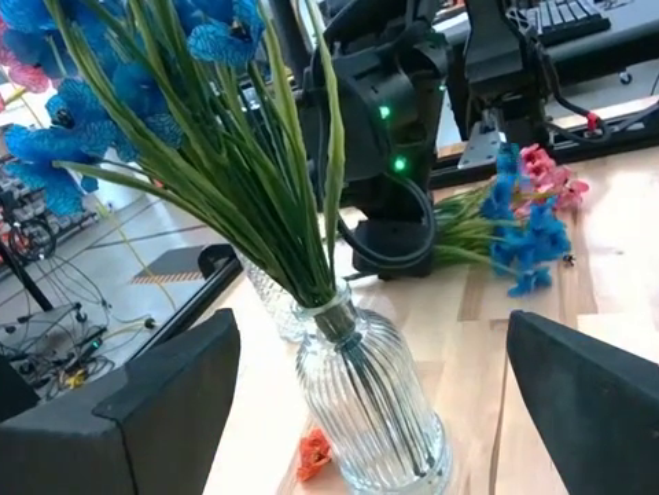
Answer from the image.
**Give me the depth of the spot at pixel [37, 381]. [millimeters] No need to be exact. Return JSON.**
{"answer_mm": 2585}

**Give me the depth of the spot at pixel [537, 260]. [millimeters] No need to be exact. Return JSON.**
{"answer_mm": 364}

**Give me the depth of the small orange-red scrap @ [313, 450]. [millimeters] No need to be exact. Return JSON.**
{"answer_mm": 284}

